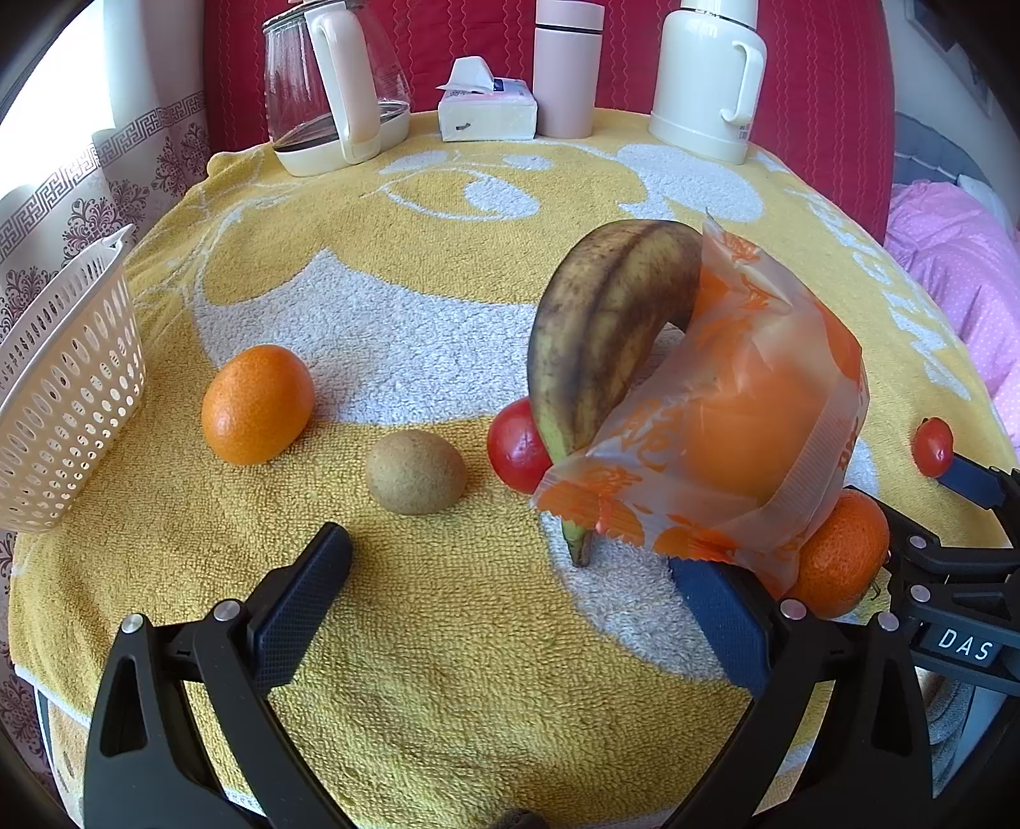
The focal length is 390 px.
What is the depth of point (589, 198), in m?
0.227
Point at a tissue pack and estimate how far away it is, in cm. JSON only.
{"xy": [488, 115], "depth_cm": 28.9}
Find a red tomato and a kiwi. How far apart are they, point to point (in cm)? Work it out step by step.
Red tomato: at (518, 445), depth ~ 10.6 cm
Kiwi: at (416, 472), depth ~ 10.1 cm
Gap across the image ~ 2.8 cm
Depth gap = 10.6 - 10.1 = 0.5 cm
Total distance = sqrt(gap across the image**2 + depth gap**2) = sqrt(2.8**2 + 0.5**2) = 2.8 cm
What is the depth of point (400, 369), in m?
0.148
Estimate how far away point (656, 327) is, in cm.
8.8
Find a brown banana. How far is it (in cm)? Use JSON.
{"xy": [606, 326], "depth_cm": 8.2}
